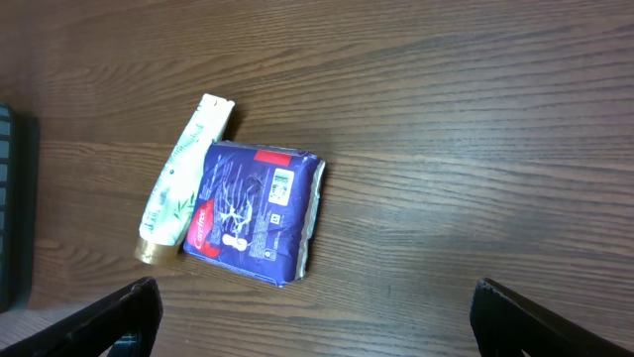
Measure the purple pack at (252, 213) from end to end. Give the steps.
Physical size ≈ 12.5 cm
Opposite edges: (241, 273), (266, 147)
Apparent size = √((266 - 241)² + (273 - 147)²) = 128 px
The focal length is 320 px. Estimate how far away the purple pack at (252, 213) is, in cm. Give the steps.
Depth = focal length · physical size / apparent size = 320 · 12.5 / 128 = 31.2 cm
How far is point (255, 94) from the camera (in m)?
0.392
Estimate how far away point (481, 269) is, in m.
0.286
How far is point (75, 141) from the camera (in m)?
0.512
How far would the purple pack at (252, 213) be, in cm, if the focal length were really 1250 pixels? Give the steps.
Depth = focal length · physical size / apparent size = 1250 · 12.5 / 128 = 122.1 cm
